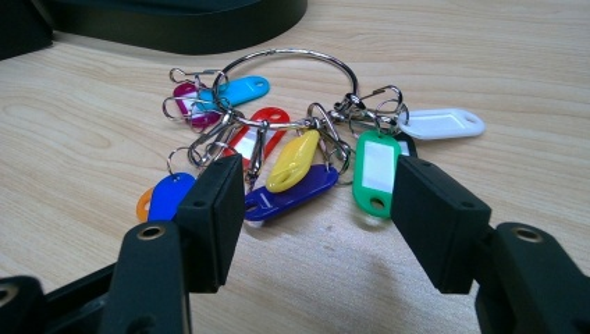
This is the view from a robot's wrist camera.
Of the two, point <496, 230> and point <253, 208>, which one is farther back?
point <253, 208>
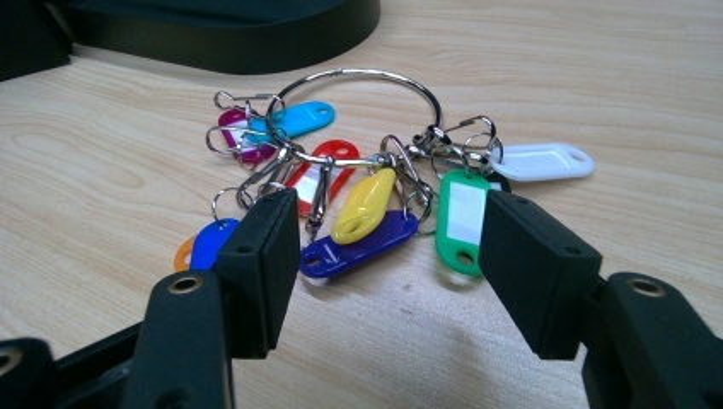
Of the two, point <248, 84> and point <72, 36>, which one is farther back?
point <72, 36>
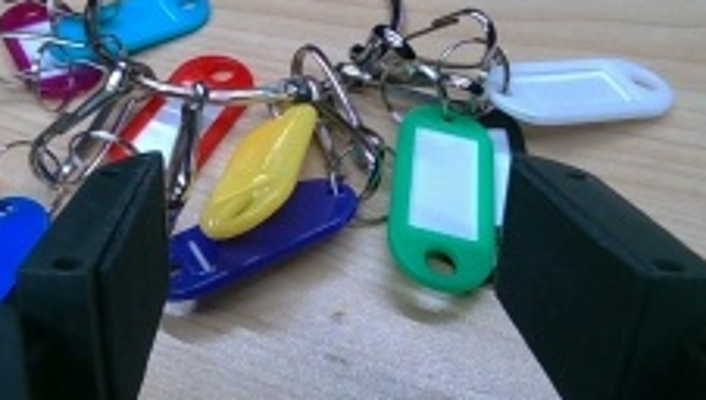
Of the two, point <129, 395> and point <304, 45>, which one is farther back?
point <304, 45>
